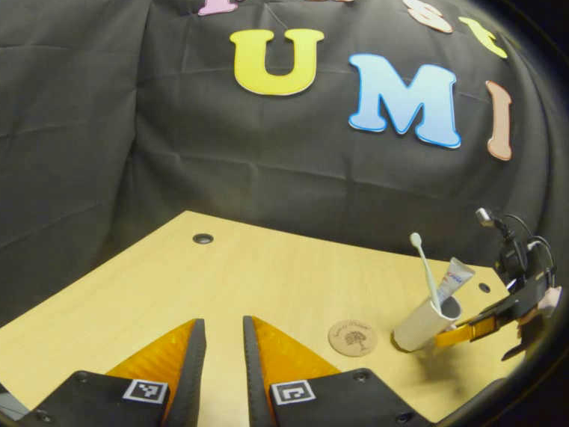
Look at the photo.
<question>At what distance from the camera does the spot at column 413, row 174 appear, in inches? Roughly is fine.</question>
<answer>31 in</answer>
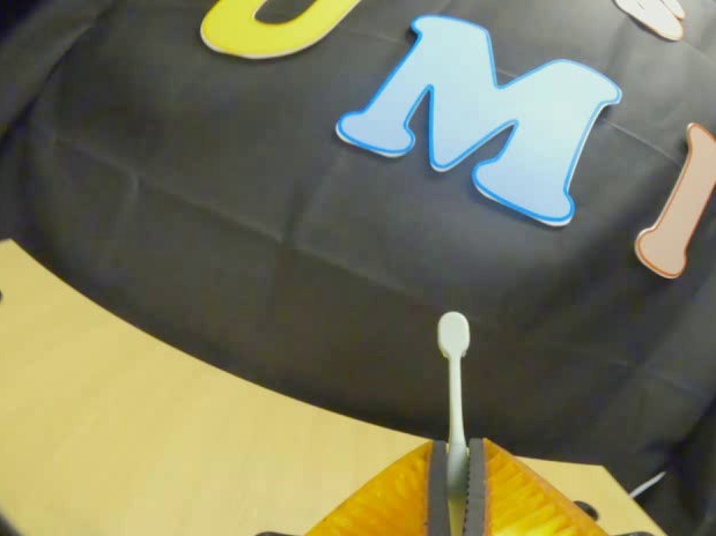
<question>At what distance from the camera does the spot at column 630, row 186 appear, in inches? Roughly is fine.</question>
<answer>21 in</answer>
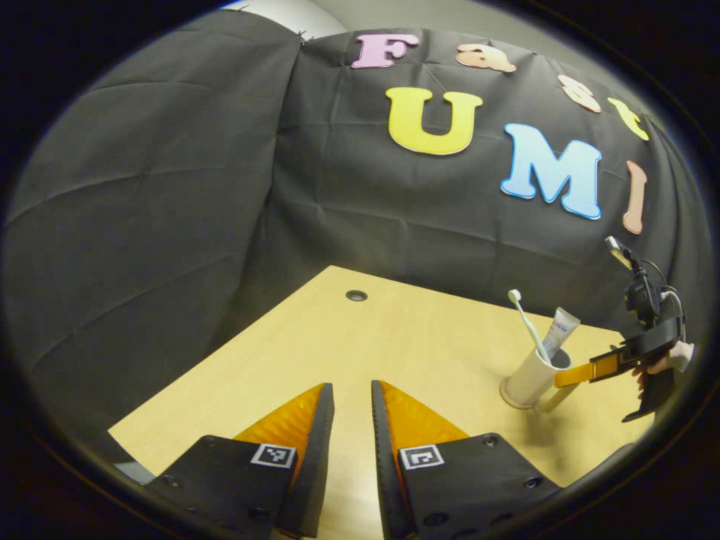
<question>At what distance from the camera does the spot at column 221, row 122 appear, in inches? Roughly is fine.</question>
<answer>26 in</answer>
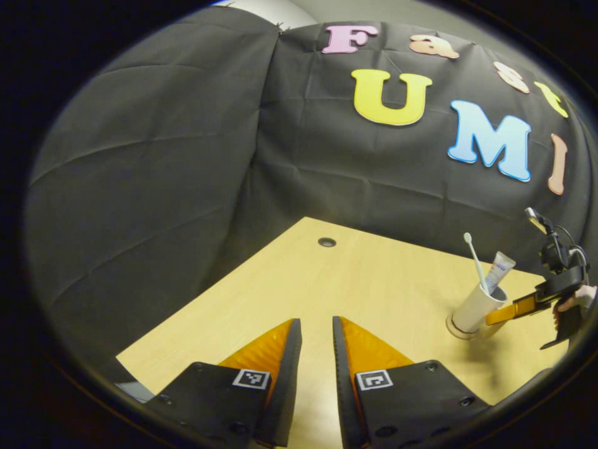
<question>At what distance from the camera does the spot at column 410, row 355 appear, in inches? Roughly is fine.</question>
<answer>10 in</answer>
